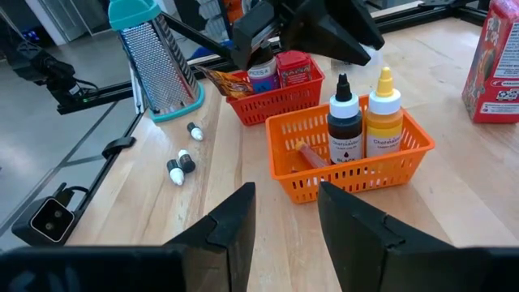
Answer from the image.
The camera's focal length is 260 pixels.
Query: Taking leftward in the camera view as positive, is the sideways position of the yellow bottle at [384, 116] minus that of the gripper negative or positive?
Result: negative
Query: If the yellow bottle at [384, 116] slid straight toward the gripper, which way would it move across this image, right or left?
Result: left
